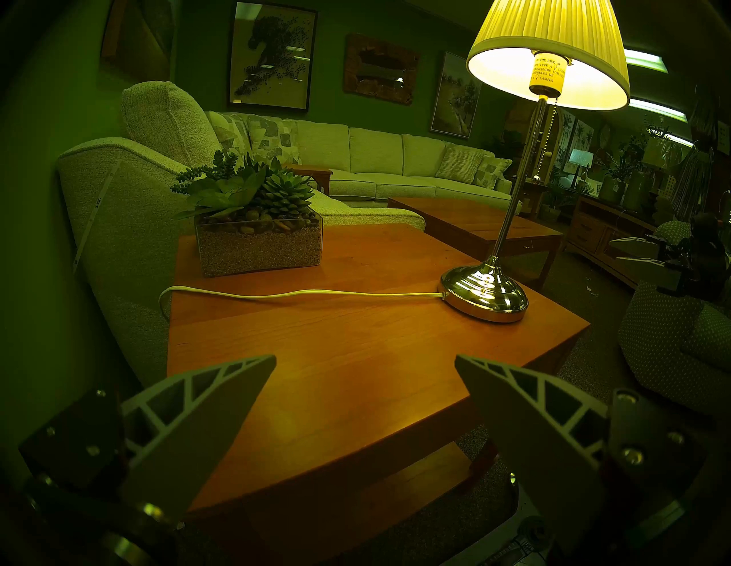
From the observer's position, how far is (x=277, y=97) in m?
2.451

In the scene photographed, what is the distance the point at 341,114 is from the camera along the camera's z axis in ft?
9.226

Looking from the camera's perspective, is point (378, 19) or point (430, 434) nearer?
point (430, 434)

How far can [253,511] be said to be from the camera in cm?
18.1

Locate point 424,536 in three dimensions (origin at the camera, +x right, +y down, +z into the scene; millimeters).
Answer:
(161, 679, 643)

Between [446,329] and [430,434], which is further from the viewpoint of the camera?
[446,329]

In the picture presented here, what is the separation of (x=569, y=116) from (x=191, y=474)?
5530mm

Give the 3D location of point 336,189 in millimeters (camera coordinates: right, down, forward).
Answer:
(-226, -769, 2222)

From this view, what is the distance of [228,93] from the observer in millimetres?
2253

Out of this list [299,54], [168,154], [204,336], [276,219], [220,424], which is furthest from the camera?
[299,54]

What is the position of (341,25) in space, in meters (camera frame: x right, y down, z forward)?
(-0.232, -2.581, 2.360)

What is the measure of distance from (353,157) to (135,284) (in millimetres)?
2580

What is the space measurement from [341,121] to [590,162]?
4.007 metres

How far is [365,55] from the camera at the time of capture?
102.55 inches

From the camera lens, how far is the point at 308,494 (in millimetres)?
202

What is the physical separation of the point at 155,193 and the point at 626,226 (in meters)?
3.907

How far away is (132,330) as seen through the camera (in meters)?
0.622

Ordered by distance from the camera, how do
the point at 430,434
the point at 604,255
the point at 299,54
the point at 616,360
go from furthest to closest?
the point at 604,255 → the point at 299,54 → the point at 616,360 → the point at 430,434

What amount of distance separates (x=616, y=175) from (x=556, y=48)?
4583 millimetres

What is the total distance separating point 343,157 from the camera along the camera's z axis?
106.77 inches

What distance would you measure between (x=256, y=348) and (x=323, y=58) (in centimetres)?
317.8

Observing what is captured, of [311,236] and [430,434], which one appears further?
[311,236]

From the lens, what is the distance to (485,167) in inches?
118.33
